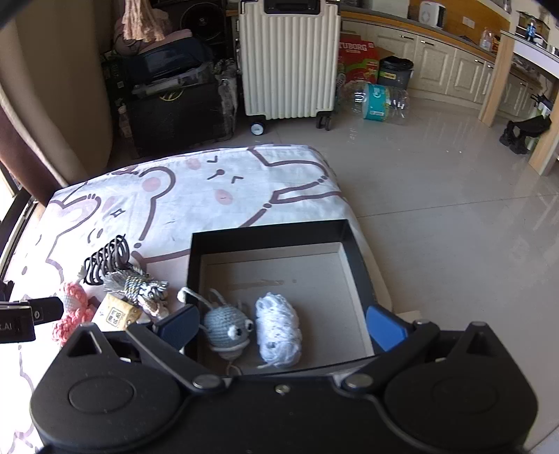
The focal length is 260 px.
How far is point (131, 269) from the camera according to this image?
12.50 inches

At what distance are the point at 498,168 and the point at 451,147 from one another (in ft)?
0.902

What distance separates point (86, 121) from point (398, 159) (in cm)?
108.8

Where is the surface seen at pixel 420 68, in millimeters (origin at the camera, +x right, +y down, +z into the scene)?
(848, -1086, 1196)

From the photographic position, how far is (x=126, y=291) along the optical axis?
0.293 meters

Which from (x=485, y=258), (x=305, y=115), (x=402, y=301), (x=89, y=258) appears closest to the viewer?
(x=89, y=258)

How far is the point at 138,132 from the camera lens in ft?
2.473

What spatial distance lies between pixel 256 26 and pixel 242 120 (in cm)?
43.4

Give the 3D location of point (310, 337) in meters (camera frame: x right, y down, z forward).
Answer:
(0.030, 0.113, 0.292)

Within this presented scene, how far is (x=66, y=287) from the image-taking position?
0.269 m

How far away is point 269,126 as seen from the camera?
97.1cm

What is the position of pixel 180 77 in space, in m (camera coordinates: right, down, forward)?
(-0.355, -0.561, 0.700)

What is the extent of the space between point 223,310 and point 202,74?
858mm

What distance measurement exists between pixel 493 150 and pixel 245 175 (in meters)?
1.361

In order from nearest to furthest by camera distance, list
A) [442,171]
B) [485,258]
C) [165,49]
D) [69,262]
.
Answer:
[69,262]
[485,258]
[165,49]
[442,171]

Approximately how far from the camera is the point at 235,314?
0.261 m

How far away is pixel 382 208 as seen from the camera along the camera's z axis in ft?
2.244

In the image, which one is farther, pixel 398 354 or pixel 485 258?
pixel 485 258

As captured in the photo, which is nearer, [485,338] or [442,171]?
[485,338]

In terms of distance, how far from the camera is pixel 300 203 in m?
0.437

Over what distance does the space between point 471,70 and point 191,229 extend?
205.9 cm

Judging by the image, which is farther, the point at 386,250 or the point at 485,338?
the point at 386,250

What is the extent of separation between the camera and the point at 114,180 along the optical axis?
0.490 metres
